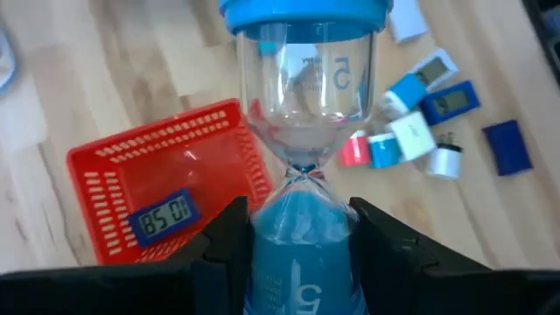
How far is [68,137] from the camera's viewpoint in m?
0.28

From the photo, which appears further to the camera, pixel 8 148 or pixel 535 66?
pixel 535 66

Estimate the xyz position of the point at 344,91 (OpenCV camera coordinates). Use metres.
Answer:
(0.016, -0.018, 0.074)

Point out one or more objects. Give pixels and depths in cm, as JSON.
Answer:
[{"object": "blue sand timer", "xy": [306, 115], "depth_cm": 7.4}, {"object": "small blue digital clock", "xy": [164, 215], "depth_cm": 27.2}]

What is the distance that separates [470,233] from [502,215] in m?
0.05

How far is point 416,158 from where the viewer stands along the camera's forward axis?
322 millimetres

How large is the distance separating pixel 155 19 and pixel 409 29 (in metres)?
0.29

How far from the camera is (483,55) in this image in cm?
35.0

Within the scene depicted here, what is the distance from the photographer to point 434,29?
347 millimetres

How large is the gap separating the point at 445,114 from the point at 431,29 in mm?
112

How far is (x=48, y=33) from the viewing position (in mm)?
293

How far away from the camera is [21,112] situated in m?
0.28

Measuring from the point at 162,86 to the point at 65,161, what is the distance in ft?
0.40

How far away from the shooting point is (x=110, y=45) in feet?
0.98

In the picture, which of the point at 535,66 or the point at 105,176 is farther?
the point at 535,66

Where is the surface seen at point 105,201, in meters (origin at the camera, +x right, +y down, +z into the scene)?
(-0.159, 0.037, 0.252)

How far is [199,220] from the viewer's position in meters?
0.28

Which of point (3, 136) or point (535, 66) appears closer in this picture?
point (3, 136)
